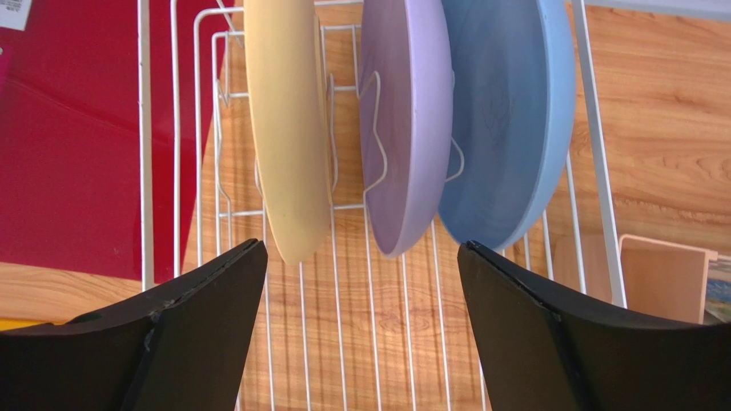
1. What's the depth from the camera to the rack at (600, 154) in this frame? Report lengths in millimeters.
247mm
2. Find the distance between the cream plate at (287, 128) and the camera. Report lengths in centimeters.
16.2cm
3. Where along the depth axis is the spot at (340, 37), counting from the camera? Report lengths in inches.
14.5in
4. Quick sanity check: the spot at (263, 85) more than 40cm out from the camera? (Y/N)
N
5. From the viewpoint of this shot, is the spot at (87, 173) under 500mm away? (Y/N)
Y
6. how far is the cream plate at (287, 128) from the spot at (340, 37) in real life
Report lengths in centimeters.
24.7cm
